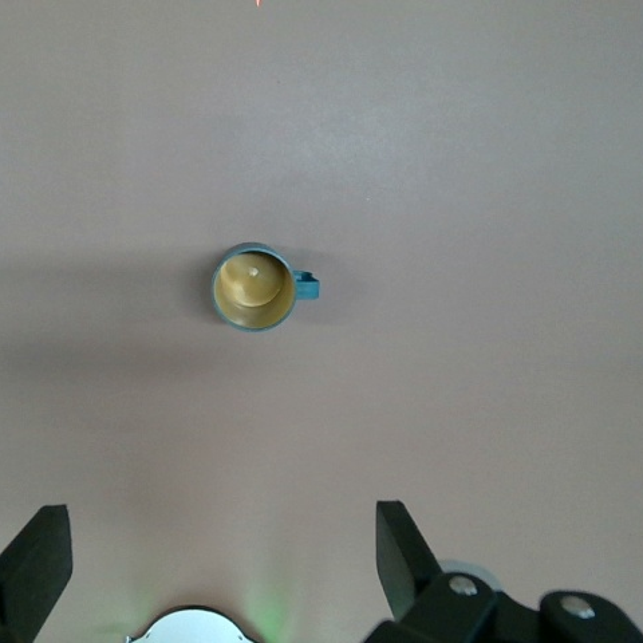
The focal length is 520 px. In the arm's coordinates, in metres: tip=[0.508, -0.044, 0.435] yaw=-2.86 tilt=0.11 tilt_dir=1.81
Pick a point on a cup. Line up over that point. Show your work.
Cup: pixel (255, 287)
Going straight down, the gripper lands at: (245, 289)
Error right in the image ≈ 0.011 m
Error up in the image ≈ 0.003 m
Image right, in the arm's axes = (cos(yaw), sin(yaw)) = (cos(-2.86), sin(-2.86)) = (-0.961, -0.278)
Image up, in the arm's axes = (-sin(yaw), cos(yaw)) = (0.278, -0.961)
Move = error right × image right + error up × image up = 0.011 × (-0.961, -0.278) + 0.003 × (0.278, -0.961) = (-0.010, -0.006) m
New position = tip + move = (0.508, -0.044) + (-0.010, -0.006) = (0.498, -0.050) m
Distance to move = √((-0.010)² + (-0.006)²) = 0.012 m
Lined up before the move (within 0.02 m)? 0.012 < 0.02, so yes
